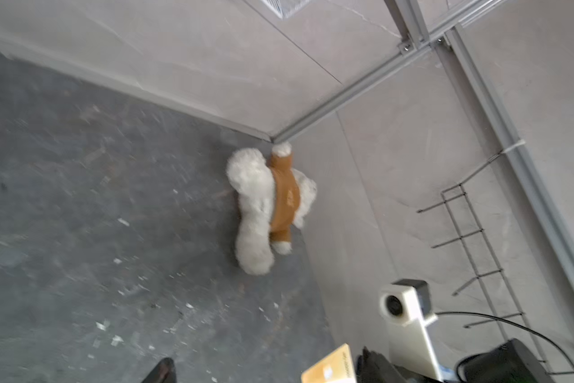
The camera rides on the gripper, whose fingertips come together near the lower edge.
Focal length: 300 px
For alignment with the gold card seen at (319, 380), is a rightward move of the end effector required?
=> Yes.
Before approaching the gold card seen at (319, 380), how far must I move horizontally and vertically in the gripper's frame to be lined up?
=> 3.8 centimetres to the right, 14.1 centimetres down.
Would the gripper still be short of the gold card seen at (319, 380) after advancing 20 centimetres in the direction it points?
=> No.
